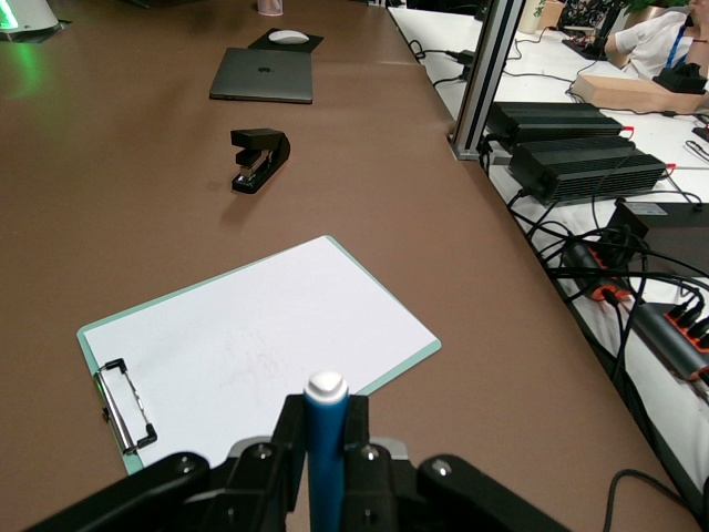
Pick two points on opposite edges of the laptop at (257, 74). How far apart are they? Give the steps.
True size ≈ 21.2 cm
Opposite edges: (216, 73), (311, 77)
Size in the image = √((311 − 216)² + (77 − 73)²) = 95 px
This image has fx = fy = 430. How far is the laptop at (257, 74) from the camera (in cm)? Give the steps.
Depth = focal length × true size ÷ size in the image = 430 × 21.2 ÷ 95 = 96.0 cm
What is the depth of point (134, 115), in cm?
78.6
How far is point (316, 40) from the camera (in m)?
1.25
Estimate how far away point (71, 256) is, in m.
0.50
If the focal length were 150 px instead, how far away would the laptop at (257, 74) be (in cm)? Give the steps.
Depth = focal length × true size ÷ size in the image = 150 × 21.2 ÷ 95 = 33.5 cm
